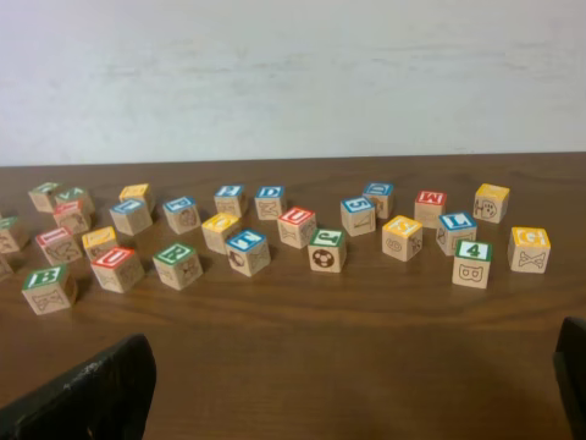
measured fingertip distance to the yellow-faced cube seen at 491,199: 37.5 centimetres
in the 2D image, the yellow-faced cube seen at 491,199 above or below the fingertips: above
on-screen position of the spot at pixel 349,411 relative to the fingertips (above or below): below
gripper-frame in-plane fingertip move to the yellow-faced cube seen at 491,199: 15.7 centimetres to the right and 8.9 centimetres down
